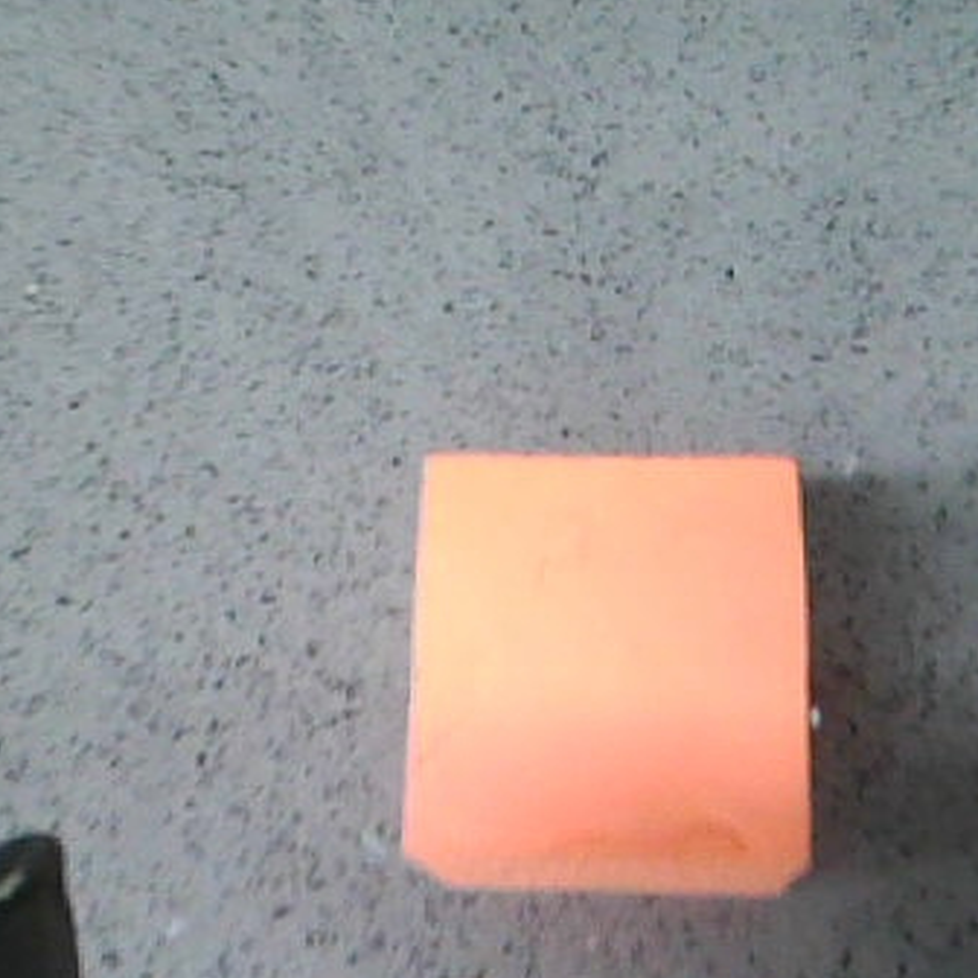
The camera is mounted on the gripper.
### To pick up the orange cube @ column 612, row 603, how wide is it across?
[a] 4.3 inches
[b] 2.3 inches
b

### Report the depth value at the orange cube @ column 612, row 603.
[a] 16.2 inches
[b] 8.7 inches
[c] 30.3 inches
b

